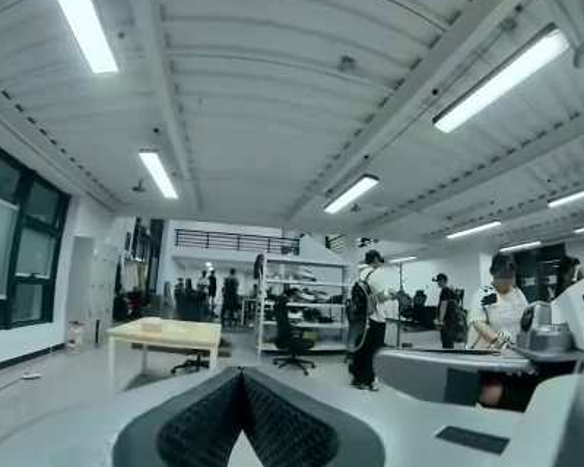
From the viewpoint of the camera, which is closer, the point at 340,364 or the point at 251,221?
the point at 340,364

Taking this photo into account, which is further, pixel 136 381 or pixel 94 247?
pixel 94 247

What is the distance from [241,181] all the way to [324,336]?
345.0cm

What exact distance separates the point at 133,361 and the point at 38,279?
1909mm

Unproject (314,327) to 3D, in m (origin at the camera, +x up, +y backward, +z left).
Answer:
(-1.711, -3.896, -0.463)

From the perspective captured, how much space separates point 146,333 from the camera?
149.6cm

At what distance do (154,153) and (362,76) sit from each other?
6.466ft

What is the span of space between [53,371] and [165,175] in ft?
9.108

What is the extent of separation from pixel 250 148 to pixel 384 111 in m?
1.457

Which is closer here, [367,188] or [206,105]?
[206,105]

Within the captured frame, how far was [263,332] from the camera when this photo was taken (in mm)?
4075

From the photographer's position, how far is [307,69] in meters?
1.559

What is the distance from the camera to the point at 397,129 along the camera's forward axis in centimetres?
217.0

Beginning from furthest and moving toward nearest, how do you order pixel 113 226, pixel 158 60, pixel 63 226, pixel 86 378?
pixel 113 226
pixel 63 226
pixel 86 378
pixel 158 60

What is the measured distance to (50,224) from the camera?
2191mm

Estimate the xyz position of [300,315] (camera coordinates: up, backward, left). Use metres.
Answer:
(-1.496, -3.905, -0.183)

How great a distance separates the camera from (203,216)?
13.932 ft

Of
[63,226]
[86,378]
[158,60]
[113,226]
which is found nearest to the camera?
[158,60]

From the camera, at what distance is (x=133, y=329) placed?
1.535m

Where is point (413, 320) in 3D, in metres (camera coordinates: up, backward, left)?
(-2.374, -5.955, -3.603)

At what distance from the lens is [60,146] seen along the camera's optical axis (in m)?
1.807

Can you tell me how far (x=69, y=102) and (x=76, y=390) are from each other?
2944 millimetres

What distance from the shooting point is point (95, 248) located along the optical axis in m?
2.489
